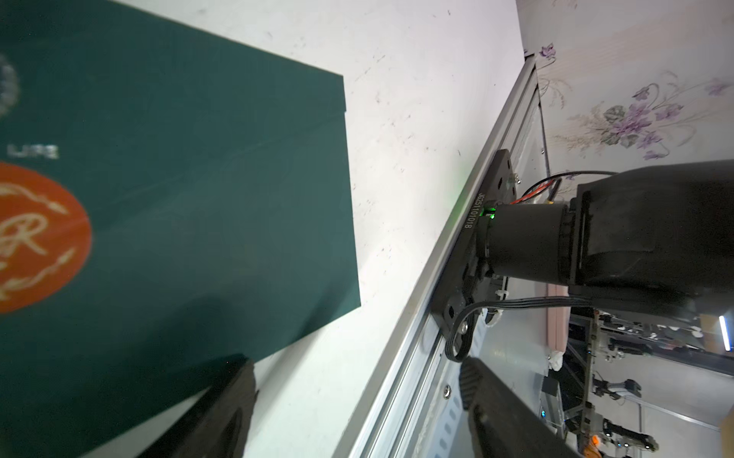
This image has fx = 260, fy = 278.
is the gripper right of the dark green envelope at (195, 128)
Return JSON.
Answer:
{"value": true}
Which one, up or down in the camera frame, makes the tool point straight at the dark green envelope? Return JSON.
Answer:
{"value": "up"}
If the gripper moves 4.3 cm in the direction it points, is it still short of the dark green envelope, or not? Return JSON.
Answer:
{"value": false}
